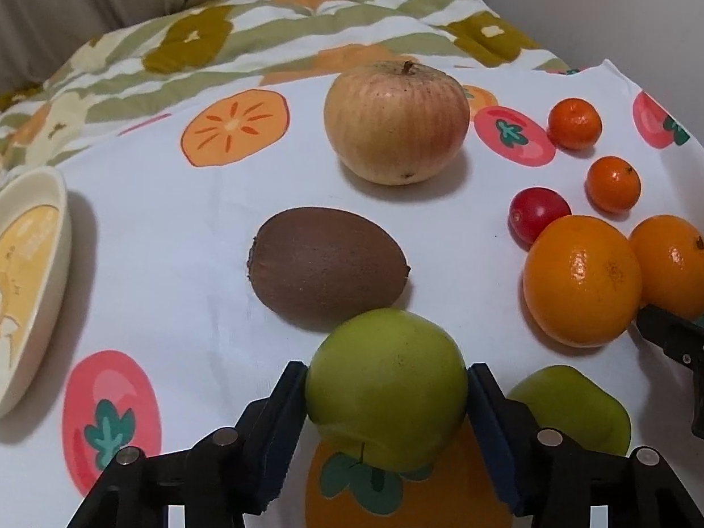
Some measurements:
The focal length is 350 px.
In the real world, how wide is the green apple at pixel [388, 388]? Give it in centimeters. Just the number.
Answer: 4.9
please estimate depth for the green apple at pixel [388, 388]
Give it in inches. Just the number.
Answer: 3.7
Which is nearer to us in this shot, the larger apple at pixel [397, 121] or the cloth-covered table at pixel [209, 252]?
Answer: larger apple
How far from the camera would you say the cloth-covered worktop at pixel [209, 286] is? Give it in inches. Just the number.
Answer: 6.1
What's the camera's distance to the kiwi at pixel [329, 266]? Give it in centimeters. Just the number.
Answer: 12.7
